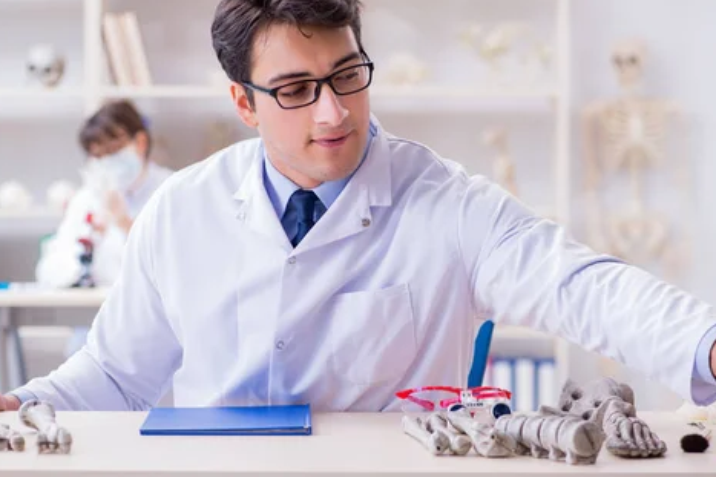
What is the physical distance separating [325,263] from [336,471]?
0.57m

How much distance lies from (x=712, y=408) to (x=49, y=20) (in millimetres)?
3871

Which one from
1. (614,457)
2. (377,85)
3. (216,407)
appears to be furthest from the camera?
(377,85)

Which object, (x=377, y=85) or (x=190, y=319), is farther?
(x=377, y=85)

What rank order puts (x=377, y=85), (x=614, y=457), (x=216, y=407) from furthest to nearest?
1. (x=377, y=85)
2. (x=216, y=407)
3. (x=614, y=457)

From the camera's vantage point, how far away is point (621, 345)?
1.59 metres

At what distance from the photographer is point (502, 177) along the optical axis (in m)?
4.57

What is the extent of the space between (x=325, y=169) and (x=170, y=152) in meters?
3.15

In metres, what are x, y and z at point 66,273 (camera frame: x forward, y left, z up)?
(4.14, 1.00, -0.12)

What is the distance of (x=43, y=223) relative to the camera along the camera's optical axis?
16.5ft

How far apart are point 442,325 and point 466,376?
0.16 metres

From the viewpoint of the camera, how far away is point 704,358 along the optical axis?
146 centimetres

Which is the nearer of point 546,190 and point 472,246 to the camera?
point 472,246

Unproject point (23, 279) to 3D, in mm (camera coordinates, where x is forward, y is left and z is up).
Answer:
(5029, 1389, -172)

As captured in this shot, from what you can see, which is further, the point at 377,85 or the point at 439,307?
the point at 377,85

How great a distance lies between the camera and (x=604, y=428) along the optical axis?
4.83 feet

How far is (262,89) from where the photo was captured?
6.06 feet

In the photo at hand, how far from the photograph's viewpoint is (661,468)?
1366 mm

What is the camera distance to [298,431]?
1.56 m

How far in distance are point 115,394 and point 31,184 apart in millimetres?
3184

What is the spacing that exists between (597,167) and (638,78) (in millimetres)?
383

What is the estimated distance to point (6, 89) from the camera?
4.60 meters

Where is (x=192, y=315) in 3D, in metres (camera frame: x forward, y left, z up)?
(1.91, 0.26, -0.12)
